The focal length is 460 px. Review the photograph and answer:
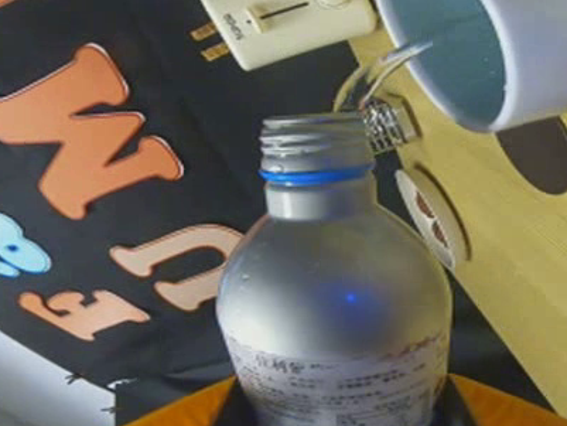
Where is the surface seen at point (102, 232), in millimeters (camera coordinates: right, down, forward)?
(-428, 51, 1035)

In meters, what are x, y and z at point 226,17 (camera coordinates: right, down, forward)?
(-0.059, -0.219, 0.417)

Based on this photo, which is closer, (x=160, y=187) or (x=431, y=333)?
(x=431, y=333)

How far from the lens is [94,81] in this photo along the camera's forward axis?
0.778 meters

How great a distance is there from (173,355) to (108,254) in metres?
0.550

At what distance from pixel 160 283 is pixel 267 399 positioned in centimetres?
113.8

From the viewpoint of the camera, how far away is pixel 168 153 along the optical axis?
92.2cm

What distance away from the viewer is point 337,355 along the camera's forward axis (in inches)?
3.81

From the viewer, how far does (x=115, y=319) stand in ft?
4.132

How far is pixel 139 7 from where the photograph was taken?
0.698 m

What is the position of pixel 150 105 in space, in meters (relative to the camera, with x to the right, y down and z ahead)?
(-0.256, -0.233, 0.837)

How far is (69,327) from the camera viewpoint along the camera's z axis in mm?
1258

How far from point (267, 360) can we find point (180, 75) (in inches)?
31.38

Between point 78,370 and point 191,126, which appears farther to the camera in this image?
point 78,370

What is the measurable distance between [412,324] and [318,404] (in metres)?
0.032

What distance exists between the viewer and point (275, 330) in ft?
0.330

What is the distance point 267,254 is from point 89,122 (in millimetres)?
849

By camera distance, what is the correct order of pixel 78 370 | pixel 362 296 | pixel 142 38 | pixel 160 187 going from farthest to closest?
1. pixel 78 370
2. pixel 160 187
3. pixel 142 38
4. pixel 362 296

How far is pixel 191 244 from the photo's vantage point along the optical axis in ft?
3.641

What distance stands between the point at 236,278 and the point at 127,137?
0.846 m

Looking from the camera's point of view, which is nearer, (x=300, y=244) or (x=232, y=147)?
(x=300, y=244)

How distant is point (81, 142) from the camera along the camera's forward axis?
2.830 ft

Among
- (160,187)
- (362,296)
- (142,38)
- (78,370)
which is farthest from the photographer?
(78,370)
